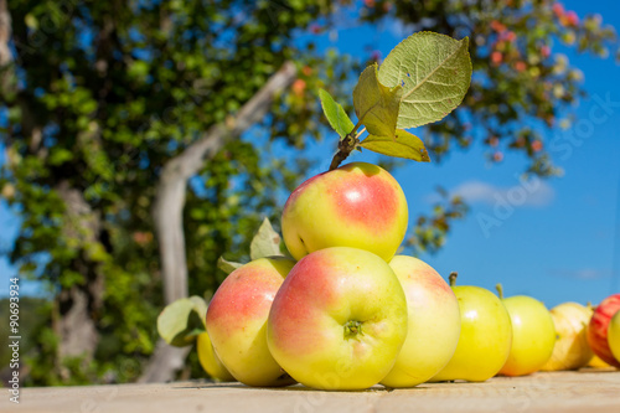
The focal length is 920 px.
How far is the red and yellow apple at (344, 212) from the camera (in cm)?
47.1
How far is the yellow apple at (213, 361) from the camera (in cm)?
58.5
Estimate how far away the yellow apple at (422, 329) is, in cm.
46.0
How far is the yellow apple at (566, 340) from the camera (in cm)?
66.9
